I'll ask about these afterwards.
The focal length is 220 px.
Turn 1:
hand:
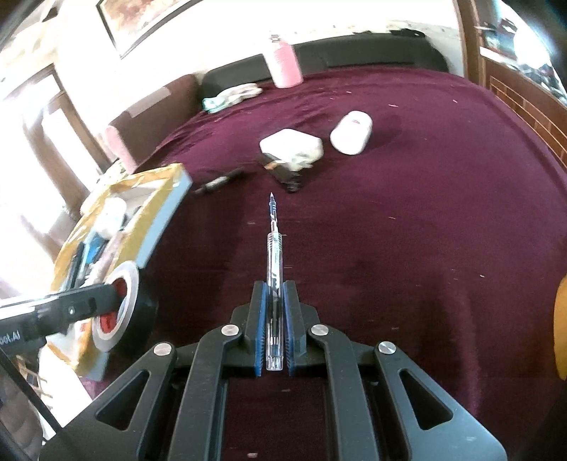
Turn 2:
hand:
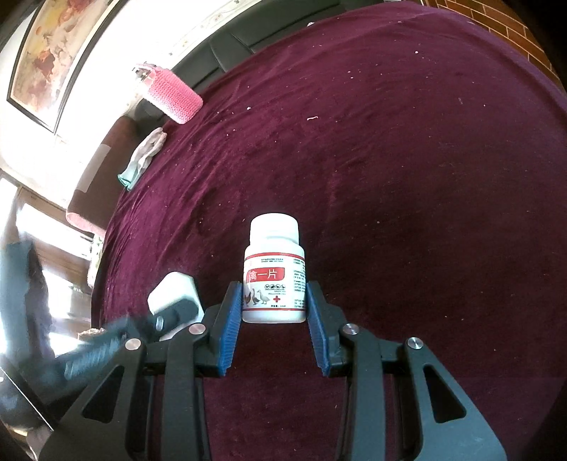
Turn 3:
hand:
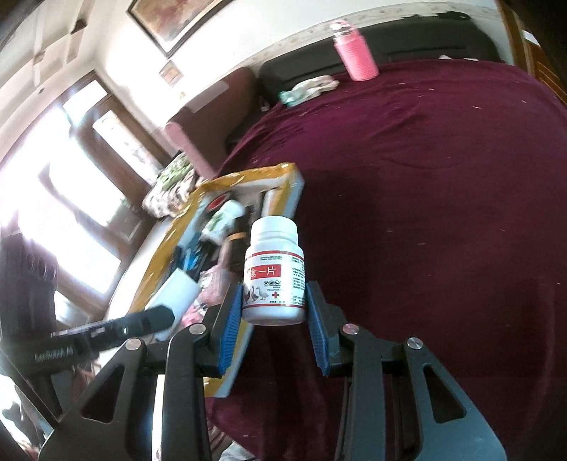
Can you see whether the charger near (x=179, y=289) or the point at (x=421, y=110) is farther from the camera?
The point at (x=421, y=110)
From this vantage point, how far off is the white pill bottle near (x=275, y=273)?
Around 0.108 m
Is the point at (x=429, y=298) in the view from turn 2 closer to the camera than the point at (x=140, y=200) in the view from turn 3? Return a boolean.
True
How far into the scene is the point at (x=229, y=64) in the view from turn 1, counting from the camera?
Around 1.326 m
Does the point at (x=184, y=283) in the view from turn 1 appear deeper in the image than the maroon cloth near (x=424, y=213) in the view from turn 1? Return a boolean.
True
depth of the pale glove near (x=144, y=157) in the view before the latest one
Around 0.436 m
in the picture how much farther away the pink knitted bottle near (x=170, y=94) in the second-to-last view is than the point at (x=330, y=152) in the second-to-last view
Around 0.188 m
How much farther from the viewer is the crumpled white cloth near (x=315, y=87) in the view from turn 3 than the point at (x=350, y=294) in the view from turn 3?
Around 0.338 m
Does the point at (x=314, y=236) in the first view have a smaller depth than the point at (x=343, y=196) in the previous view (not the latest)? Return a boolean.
False
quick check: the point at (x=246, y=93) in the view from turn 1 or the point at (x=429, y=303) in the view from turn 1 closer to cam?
The point at (x=429, y=303) in the view from turn 1
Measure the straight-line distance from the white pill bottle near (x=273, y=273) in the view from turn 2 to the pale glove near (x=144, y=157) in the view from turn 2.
Around 0.493 m
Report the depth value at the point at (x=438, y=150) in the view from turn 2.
Around 0.106 m
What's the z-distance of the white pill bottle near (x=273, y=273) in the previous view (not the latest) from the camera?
Around 0.107 m
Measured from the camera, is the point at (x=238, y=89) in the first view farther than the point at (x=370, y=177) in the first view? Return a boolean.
True
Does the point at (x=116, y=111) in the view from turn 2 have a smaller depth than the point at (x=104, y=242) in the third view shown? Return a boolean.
True
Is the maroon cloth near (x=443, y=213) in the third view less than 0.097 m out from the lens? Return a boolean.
False
